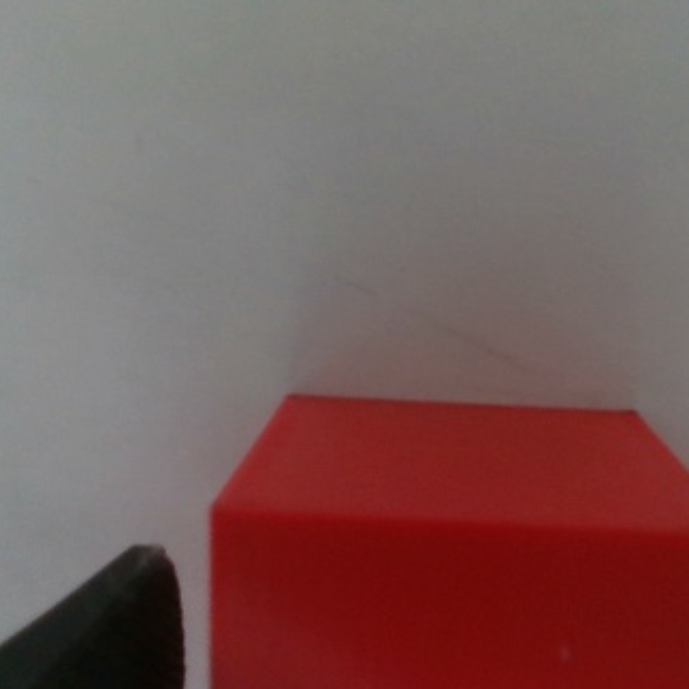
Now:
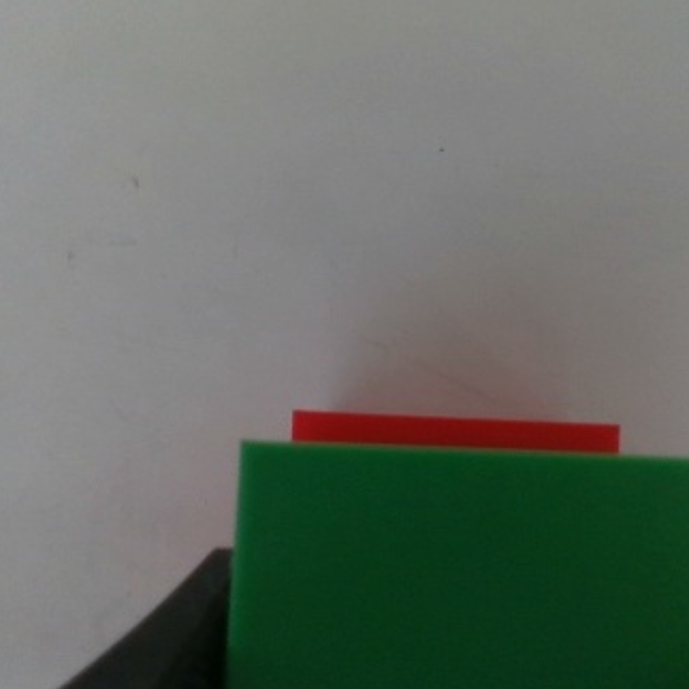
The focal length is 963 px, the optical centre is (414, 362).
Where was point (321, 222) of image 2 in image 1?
[273, 107]
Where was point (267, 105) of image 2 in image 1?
out of view
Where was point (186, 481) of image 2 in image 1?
[99, 478]
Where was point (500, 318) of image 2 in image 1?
[540, 253]
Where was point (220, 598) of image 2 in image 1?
on the gripper
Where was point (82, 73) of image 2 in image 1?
out of view
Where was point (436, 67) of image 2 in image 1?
out of view
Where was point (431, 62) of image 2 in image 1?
out of view
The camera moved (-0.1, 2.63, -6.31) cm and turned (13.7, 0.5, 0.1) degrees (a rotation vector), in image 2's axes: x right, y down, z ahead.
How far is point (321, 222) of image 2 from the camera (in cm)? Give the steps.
Same point in image 1: (273, 107)
Lens distortion: small
Without the rotation = (273, 107) rotated by (-13.7, -0.5, -0.1) degrees = (269, 343)
Disparity in y = 343 − 222 = 121 px
Pixels from centre = 343 − 362 = -19 px
Depth = (focal length × move down − pixels from centre × move ahead) / disparity = (963 × 2.63 − (-19) × (-6.31)) / 121 = (2532.69 − 119.89) / 121 = 2412.8 / 121 = 19.9 cm
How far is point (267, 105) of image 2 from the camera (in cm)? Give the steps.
Same point in image 1: out of view, so can't triangulate
Depth ≈ 20.2 cm
